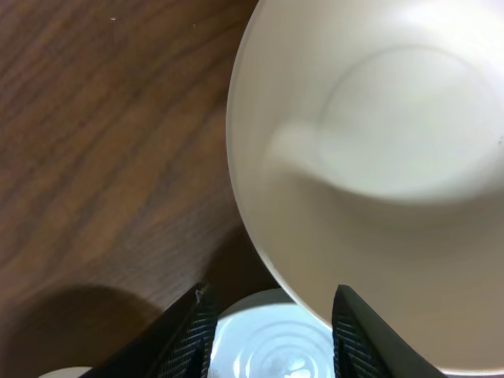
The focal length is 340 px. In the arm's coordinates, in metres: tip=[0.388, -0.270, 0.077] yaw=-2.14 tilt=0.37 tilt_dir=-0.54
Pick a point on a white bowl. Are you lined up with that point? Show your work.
White bowl: at (418, 109)
Spot straight below the gripper: (272, 245)
Offset right in the image ≈ 0.073 m
Offset up in the image ≈ 0.070 m
Image right, in the arm's axes = (cos(yaw), sin(yaw)) = (cos(-2.14), sin(-2.14)) = (-0.539, -0.842)
Image up, in the arm's axes = (-sin(yaw), cos(yaw)) = (0.842, -0.539)
Move = offset right × image right + offset up × image up = 0.073 × (-0.539, -0.842) + 0.070 × (0.842, -0.539) = (0.020, -0.099) m
Target = tip + move = (0.388, -0.270) + (0.020, -0.099) = (0.408, -0.369) m
Distance to move = √(0.020² + (-0.099)²) = 0.101 m
Lined up (within 0.02 m)? 0.101 ≥ 0.02, so no
